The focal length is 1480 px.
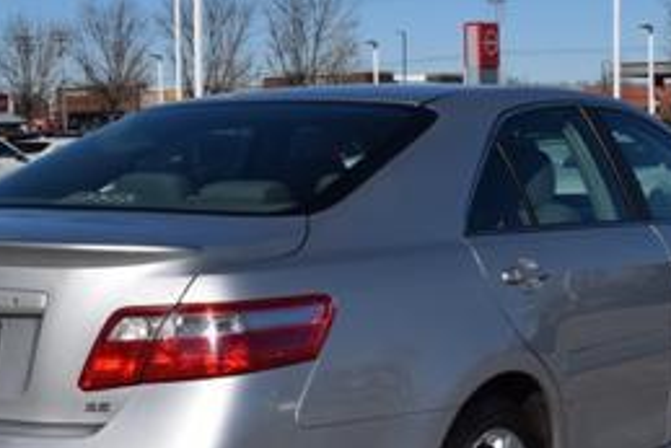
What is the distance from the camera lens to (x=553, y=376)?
4.16 m

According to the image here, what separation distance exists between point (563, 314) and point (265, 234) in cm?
108

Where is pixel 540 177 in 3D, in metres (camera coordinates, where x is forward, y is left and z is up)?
(4.58, -0.63, 0.14)

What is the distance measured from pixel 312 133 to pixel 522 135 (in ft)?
2.33

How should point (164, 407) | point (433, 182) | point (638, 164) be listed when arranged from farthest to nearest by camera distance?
point (638, 164)
point (433, 182)
point (164, 407)

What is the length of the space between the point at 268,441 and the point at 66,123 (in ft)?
214

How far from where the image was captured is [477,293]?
3918 mm

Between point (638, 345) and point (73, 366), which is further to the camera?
point (638, 345)

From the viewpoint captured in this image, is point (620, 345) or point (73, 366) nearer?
point (73, 366)

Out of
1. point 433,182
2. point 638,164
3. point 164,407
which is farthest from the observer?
point 638,164

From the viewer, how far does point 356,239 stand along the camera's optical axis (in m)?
3.72

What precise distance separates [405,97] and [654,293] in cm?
105

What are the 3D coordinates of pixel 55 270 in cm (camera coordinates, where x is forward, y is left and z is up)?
(344, 65, -11)

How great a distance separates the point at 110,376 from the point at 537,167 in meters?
1.77

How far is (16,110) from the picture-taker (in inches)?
2497

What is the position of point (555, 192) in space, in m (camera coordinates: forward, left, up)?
(4.62, -0.68, 0.10)

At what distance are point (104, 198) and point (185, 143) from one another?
0.40 m

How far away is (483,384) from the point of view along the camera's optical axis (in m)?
3.84

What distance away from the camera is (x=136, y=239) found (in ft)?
11.4

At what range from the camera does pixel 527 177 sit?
4.51 m

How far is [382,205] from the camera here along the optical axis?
3.89 m

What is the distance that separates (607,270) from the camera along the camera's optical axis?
4.54 meters

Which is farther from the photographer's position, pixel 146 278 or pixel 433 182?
pixel 433 182
